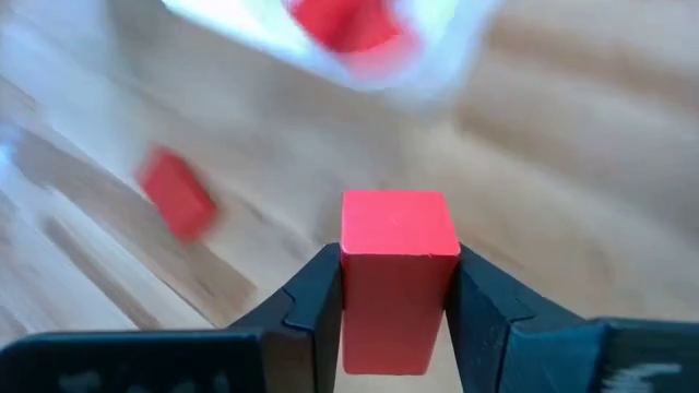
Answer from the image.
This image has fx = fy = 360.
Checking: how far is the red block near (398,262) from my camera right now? That's 8.5 cm.
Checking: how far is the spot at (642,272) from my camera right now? That's 15.3 cm.
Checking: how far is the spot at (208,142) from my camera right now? That's 24.8 cm.
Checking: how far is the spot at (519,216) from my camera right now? That's 17.1 cm.
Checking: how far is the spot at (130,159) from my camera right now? That's 27.8 cm.
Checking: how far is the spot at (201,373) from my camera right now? That's 3.6 cm.
